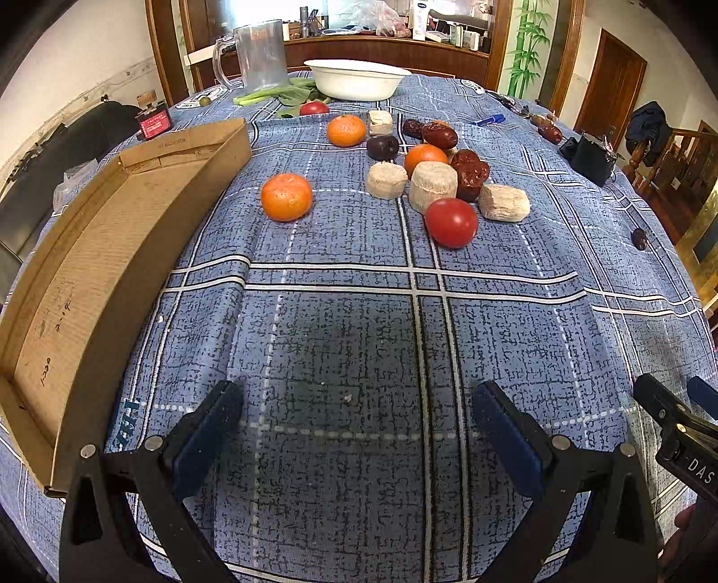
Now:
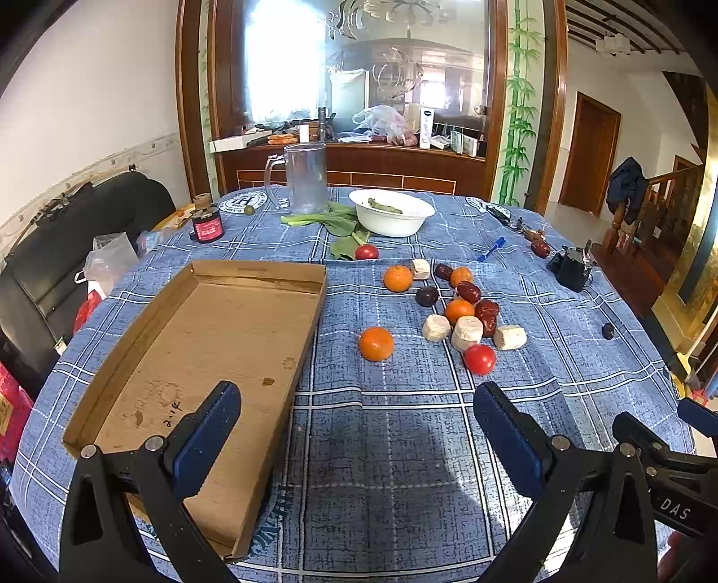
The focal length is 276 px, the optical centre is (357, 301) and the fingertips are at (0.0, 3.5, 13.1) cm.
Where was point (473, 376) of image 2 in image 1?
[440, 249]
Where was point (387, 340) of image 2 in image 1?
[302, 190]
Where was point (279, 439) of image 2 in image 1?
[127, 332]
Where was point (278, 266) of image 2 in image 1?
[197, 132]
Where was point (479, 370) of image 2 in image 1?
[448, 238]
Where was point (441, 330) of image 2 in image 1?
[391, 180]
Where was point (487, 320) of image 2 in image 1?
[466, 172]
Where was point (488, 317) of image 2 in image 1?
[467, 169]
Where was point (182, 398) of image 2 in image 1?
[73, 296]
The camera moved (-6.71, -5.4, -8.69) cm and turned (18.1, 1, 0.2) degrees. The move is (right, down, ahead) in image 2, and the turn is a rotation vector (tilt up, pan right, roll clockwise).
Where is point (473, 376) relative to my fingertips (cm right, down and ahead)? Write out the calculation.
In image 1: (440, 249)
Lens distortion: too large to triangulate
Depth: about 24.6 cm
Right of the camera: about 11.3 cm
Down from the camera: about 7.3 cm
From the fingertips = (right, down, depth) - fingertips = (11.3, 7.3, 24.6) - (0.0, 3.5, 13.1) = (11.3, 3.8, 11.5) cm
Between the fingers? no
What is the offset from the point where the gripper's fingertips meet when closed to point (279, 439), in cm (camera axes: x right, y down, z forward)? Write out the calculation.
In image 1: (127, 332)
Lens distortion: too large to triangulate
Depth: about 19.4 cm
Right of the camera: about -6.2 cm
Down from the camera: about 11.0 cm
From the fingertips = (right, down, depth) - fingertips = (-6.2, 11.0, 19.4) - (0.0, 3.5, 13.1) = (-6.2, 7.5, 6.3) cm
Between the fingers? no
